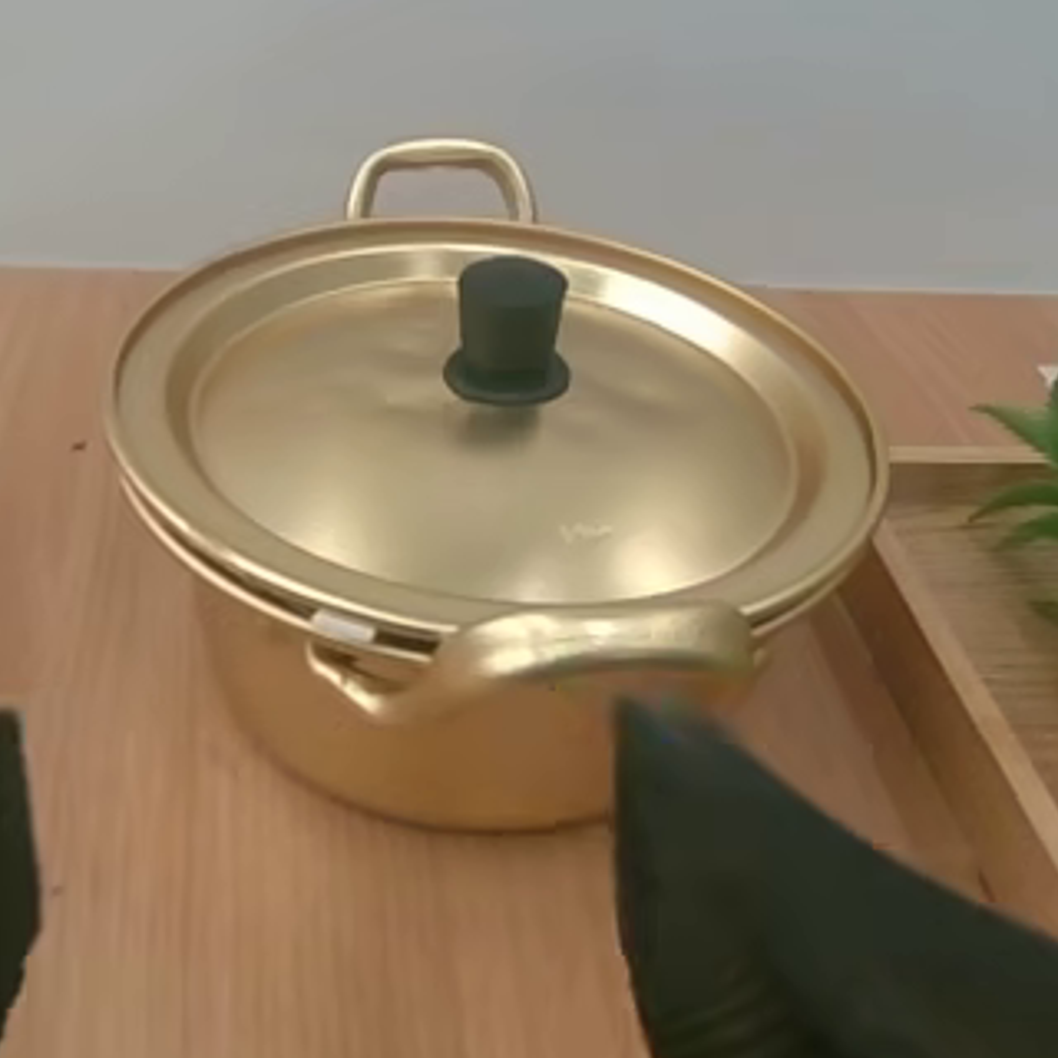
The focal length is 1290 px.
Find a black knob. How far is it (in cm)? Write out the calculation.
Pixel: (510, 295)
Endpoints: (505, 256), (505, 405)
Apparent span = 405 - 256 = 149 px
Actual span ~ 3.2 cm
Depth = focal length * actual span / apparent span = 1290 * 3.2 / 149 = 27.7 cm
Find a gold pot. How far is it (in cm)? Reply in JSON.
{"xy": [474, 504], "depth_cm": 25.4}
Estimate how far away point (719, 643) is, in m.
0.202
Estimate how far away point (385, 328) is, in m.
0.312
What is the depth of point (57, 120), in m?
0.447
